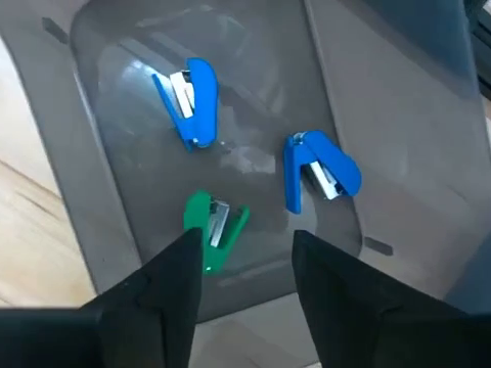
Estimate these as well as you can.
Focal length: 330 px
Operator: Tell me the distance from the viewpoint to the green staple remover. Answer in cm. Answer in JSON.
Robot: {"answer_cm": 15.5}
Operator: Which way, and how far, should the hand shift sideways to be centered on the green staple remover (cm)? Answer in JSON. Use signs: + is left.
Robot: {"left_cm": 1.5}
